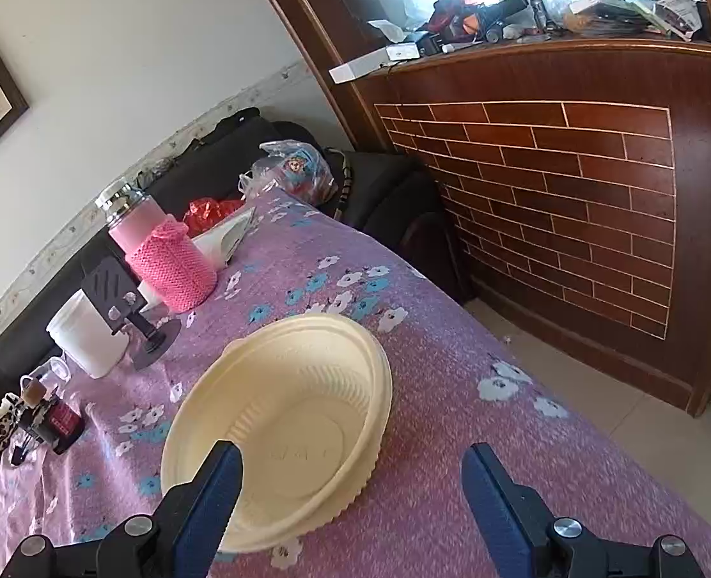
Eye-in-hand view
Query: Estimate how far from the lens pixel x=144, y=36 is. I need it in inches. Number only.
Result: 51.3
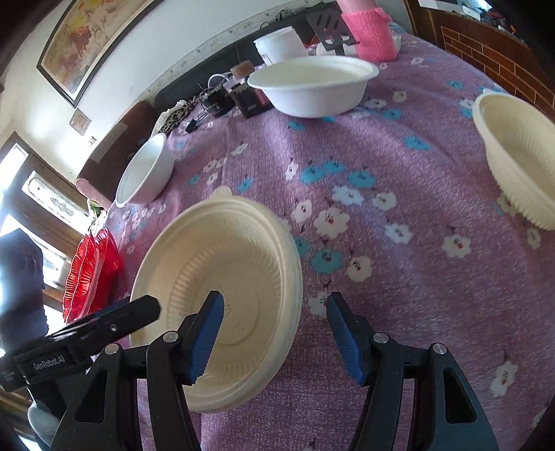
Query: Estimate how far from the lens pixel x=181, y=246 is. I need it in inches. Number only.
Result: 6.8
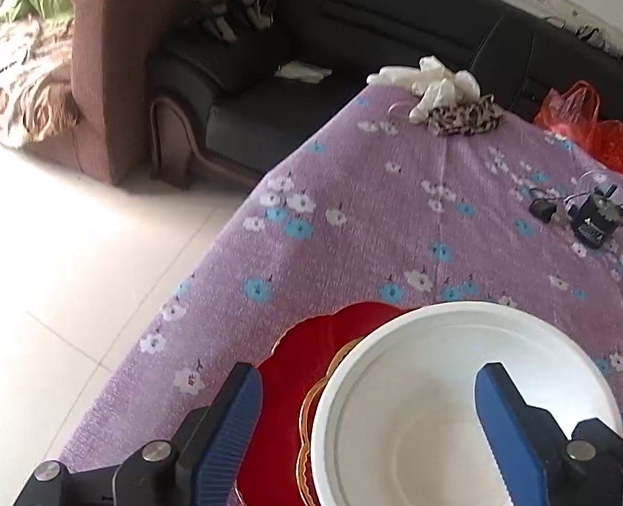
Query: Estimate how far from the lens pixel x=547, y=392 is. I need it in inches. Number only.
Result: 7.5
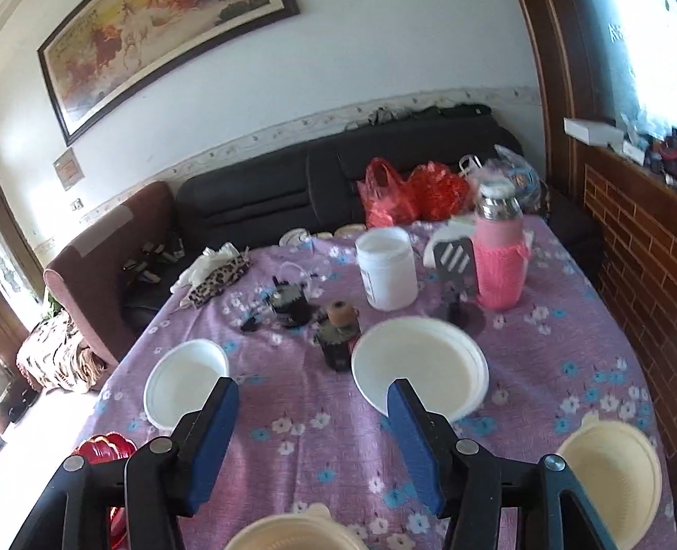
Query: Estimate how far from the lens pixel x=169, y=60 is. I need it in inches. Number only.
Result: 52.5
